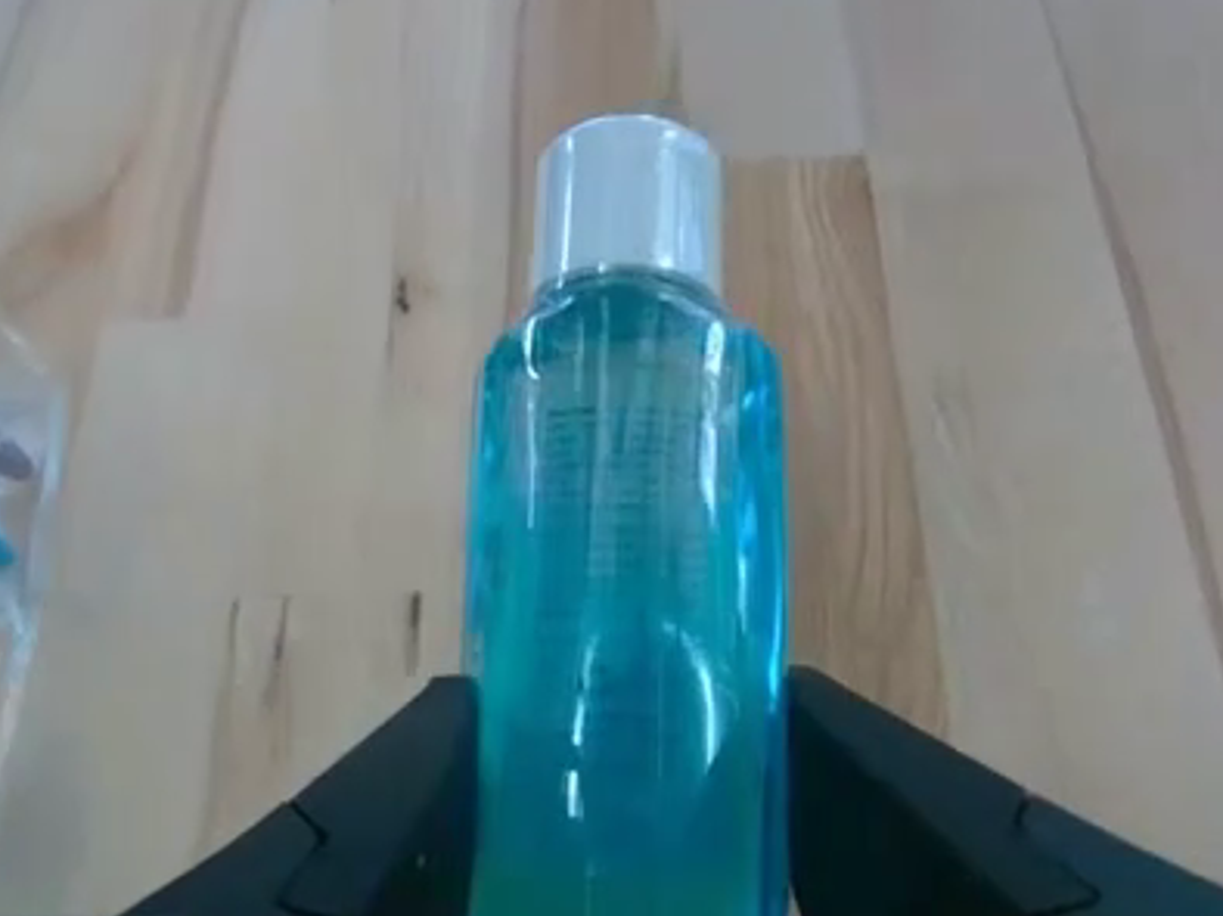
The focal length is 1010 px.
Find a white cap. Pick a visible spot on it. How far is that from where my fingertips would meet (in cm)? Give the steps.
Where the fingertips would meet: pixel (633, 701), depth ~ 11.0 cm
White cap: pixel (628, 206), depth ~ 11.5 cm
Forward = object depth - fingertip depth = 11.5 - 11.0 = 0.5 cm
Right of the fingertips ~ 0.0 cm
Down from the fingertips ~ -5.5 cm
Straight-line distance = sqrt(forward**2 + right**2 + down**2) = sqrt(0.5**2 + 0.0**2 + (-5.5)**2) = 5.5 cm
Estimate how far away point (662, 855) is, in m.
0.093
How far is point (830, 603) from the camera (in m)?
0.180
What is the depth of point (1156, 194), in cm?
20.3
